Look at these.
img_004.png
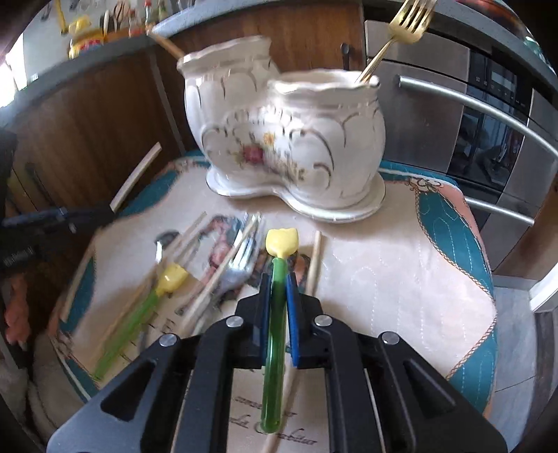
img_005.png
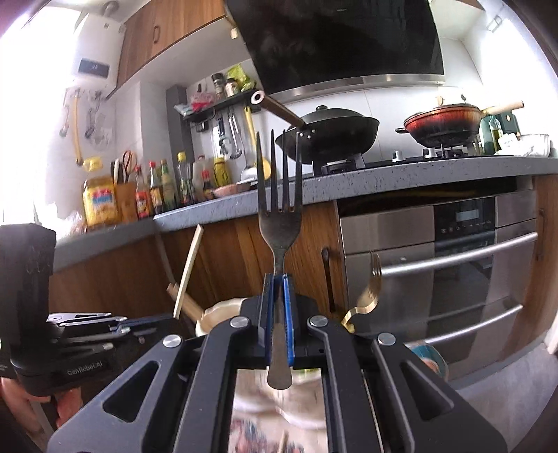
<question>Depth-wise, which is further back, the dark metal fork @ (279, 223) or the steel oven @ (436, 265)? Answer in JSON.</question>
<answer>{"estimate": "steel oven"}</answer>
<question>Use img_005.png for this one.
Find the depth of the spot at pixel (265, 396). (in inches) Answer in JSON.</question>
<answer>{"estimate_in": 7.7}</answer>
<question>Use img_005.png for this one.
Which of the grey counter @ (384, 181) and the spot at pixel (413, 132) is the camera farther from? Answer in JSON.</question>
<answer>{"estimate": "spot at pixel (413, 132)"}</answer>
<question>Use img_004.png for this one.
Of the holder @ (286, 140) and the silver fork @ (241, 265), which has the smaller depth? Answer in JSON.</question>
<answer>{"estimate": "holder"}</answer>
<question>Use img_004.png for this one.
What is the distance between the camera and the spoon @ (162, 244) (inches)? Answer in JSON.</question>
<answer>{"estimate_in": 7.7}</answer>
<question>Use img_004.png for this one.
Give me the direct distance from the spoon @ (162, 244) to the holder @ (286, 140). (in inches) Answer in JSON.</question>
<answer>{"estimate_in": 6.2}</answer>
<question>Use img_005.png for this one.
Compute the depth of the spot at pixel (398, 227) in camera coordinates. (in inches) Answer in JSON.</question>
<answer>{"estimate_in": 14.8}</answer>
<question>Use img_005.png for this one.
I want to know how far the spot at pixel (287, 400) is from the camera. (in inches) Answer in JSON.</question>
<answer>{"estimate_in": 6.6}</answer>
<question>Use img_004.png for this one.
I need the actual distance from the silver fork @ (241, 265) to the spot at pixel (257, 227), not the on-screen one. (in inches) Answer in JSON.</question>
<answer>{"estimate_in": 1.6}</answer>
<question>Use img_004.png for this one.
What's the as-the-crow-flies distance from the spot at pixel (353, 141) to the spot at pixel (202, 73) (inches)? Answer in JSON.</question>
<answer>{"estimate_in": 4.8}</answer>
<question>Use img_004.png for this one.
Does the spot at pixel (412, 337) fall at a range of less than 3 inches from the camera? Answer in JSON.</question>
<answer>{"estimate": false}</answer>
